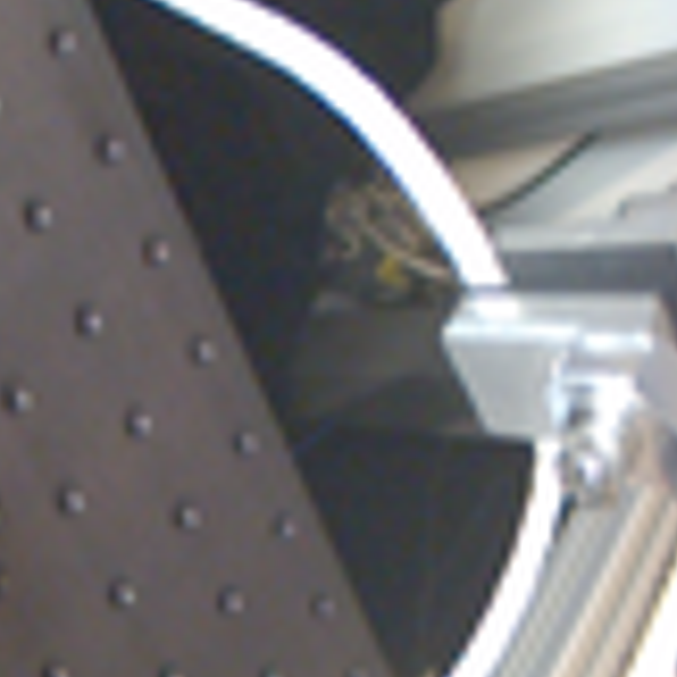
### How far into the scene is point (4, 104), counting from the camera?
206 millimetres.

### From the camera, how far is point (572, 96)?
927 millimetres.

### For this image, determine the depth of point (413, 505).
861 millimetres.

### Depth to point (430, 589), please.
753 millimetres.

